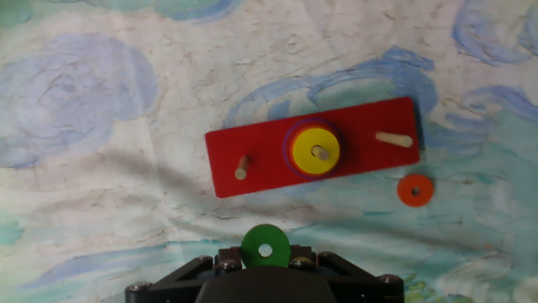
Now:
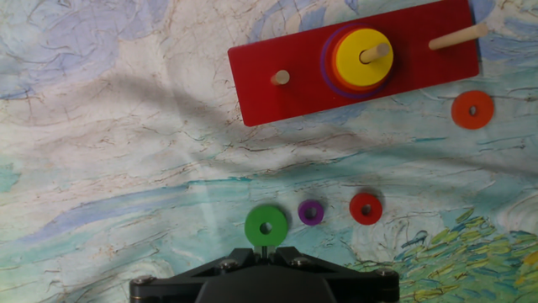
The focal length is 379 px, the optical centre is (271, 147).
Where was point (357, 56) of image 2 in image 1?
[310, 149]
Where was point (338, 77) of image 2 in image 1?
[294, 164]
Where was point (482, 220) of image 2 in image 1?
[424, 283]
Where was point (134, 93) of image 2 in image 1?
[123, 166]
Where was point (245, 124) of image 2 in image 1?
[217, 196]
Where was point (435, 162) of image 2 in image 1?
[382, 233]
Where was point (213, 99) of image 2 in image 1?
[190, 173]
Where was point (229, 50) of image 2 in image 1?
[206, 134]
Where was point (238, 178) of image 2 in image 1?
[210, 240]
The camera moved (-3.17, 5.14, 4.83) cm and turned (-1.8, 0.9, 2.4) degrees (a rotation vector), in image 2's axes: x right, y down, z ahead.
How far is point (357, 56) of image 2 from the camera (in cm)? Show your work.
In image 1: (310, 149)
Lens distortion: small
Without the rotation = (310, 149) rotated by (1.8, -0.9, -2.4) degrees = (304, 136)
Disparity in y = 136 − 56 = 80 px
Pixels from centre = 136 − 147 = -11 px
Depth = (focal length × move down − pixels from centre × move ahead) ÷ disparity = (379 × 5.14 − (-11) × 4.83) ÷ 80 = (1948.06 − (-53.13)) ÷ 80 = 2001.19 ÷ 80 = 25.0 cm
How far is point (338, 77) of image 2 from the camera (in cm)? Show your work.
In image 1: (294, 164)
Lens distortion: small
Without the rotation = (294, 164) rotated by (1.8, -0.9, -2.4) degrees = (288, 151)
Disparity in y = 151 − 77 = 74 px
Pixels from centre = 151 − 147 = 4 px
Depth = (focal length × move down − pixels from centre × move ahead) ÷ disparity = (379 × 5.14 − 4 × 4.83) ÷ 74 = (1948.06 − 19.32) ÷ 74 = 1928.74 ÷ 74 = 26.1 cm
